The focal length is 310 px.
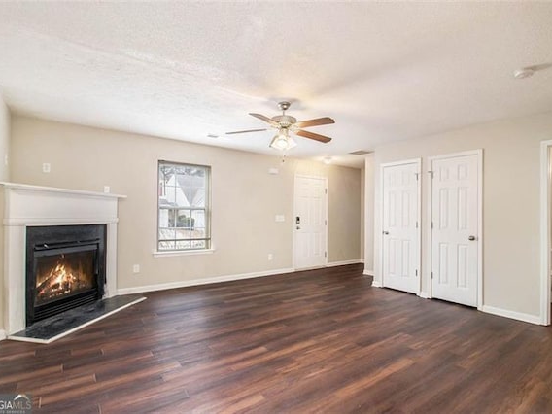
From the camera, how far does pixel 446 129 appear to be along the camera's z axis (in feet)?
14.7

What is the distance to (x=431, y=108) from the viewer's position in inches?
142

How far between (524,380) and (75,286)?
4929mm

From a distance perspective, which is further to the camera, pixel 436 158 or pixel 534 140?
pixel 436 158

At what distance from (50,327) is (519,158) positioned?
5.90 meters

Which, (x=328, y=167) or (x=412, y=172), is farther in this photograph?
(x=328, y=167)

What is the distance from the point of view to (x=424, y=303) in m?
4.43

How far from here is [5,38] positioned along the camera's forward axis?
232 cm

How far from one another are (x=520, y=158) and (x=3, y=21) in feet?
17.4

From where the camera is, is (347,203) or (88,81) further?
(347,203)

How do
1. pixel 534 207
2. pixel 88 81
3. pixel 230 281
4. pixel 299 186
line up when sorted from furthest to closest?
1. pixel 299 186
2. pixel 230 281
3. pixel 534 207
4. pixel 88 81

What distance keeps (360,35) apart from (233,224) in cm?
439

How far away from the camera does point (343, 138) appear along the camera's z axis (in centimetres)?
505

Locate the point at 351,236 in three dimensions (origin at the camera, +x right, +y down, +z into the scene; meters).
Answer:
(1.97, 0.77, 7.93)

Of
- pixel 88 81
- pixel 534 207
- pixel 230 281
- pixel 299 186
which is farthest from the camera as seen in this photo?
pixel 299 186

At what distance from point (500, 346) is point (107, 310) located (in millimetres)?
4491

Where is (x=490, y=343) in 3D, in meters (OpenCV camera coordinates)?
(2.16, 1.38, 3.04)

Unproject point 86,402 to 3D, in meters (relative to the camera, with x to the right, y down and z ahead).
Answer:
(-1.27, 1.31, 2.07)

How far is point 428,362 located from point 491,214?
2495 millimetres

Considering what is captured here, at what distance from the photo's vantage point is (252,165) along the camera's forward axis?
6263 mm

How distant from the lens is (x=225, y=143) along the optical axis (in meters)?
5.51

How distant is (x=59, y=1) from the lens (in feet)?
6.22

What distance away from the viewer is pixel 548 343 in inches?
120
